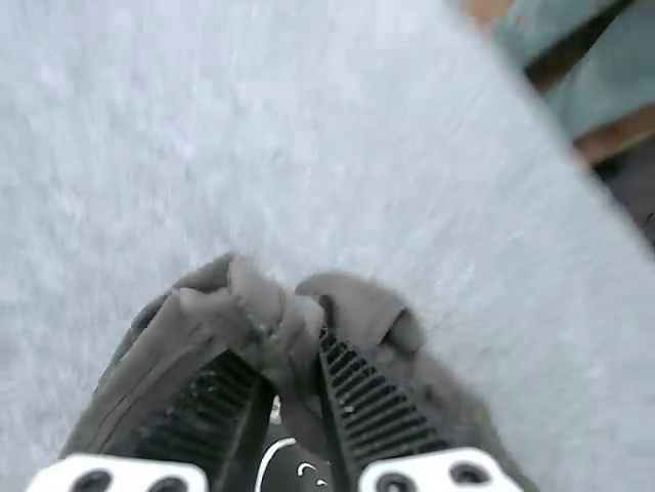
### How much distance separates the camera from point (341, 200)?
(A) 3.5 centimetres (B) 16.4 centimetres (C) 35.6 centimetres (D) 7.5 centimetres
C

### From this vantage point, how far off is point (430, 415)?
(A) 1.0 centimetres (B) 4.3 centimetres (C) 2.1 centimetres (D) 8.9 centimetres
D

### Quick one: depth of point (110, 270)?
(A) 21.2 centimetres (B) 31.0 centimetres
B

### Is the distance from the camera to point (68, 116) greater than the distance to point (342, 458)?
(A) No (B) Yes
B

### Depth reading at point (289, 319)?
(A) 7.1 centimetres (B) 11.6 centimetres
B

### From the camera, how far is point (454, 160)?
(A) 24.4 centimetres (B) 38.4 centimetres (C) 60.2 centimetres
B

